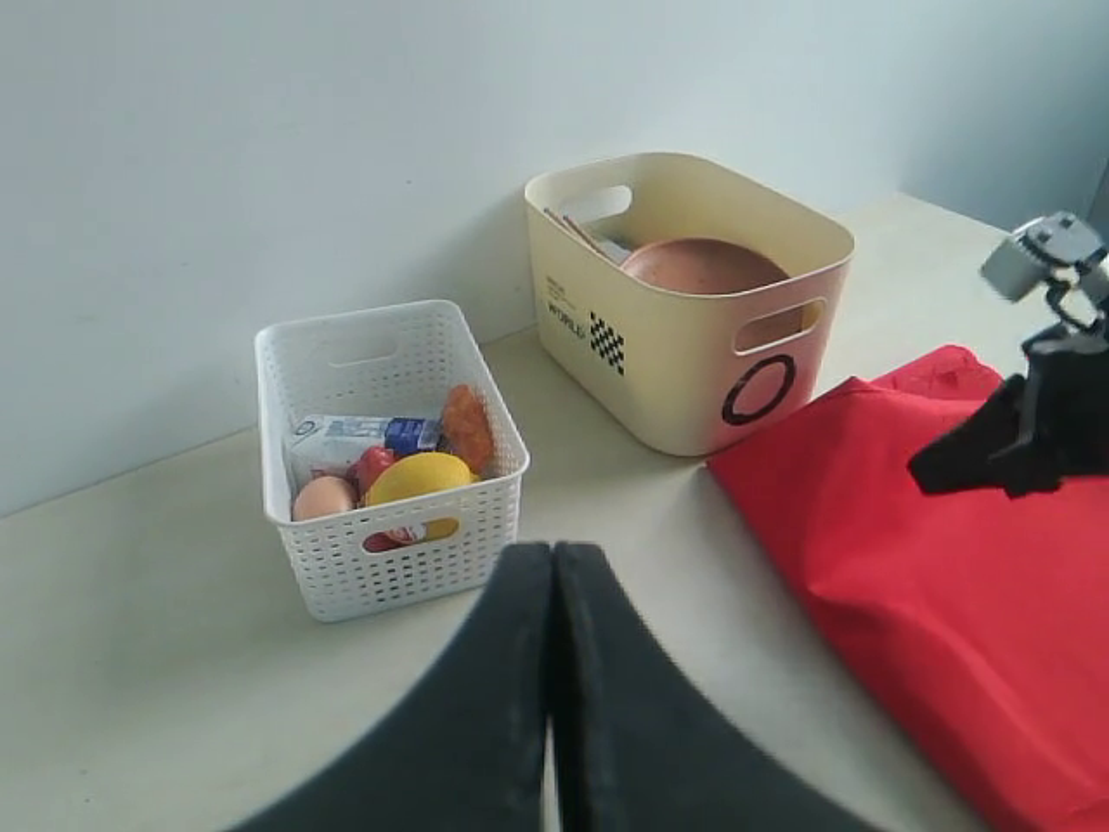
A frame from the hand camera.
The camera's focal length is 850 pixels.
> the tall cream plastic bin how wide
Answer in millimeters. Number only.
239
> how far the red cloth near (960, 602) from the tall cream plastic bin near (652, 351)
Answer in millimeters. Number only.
245
